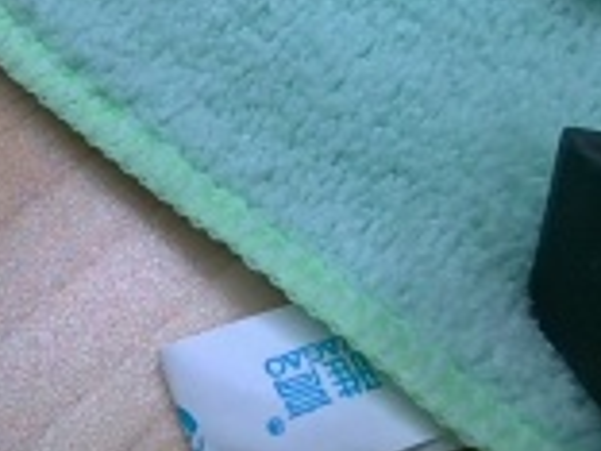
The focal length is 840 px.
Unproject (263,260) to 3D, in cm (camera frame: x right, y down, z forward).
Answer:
(-0.4, 0.4, 9.3)

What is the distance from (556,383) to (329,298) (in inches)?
0.98

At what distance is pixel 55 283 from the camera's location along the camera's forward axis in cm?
9.8

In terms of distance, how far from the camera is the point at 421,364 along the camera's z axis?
0.092 m

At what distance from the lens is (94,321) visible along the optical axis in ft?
0.320

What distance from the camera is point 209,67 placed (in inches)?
3.99

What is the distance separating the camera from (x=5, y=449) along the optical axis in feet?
0.295

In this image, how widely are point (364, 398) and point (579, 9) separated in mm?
61

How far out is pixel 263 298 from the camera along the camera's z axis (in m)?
0.094

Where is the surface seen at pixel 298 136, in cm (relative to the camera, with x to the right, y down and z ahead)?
(-0.1, -1.1, 10.0)

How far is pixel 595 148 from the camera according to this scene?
0.291 feet

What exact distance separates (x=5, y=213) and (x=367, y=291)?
4.5cm

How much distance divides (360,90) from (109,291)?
3.9cm

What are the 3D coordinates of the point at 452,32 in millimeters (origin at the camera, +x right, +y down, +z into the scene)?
(19, -25, 110)

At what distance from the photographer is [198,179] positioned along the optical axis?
0.314 feet

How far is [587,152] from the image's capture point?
0.290ft
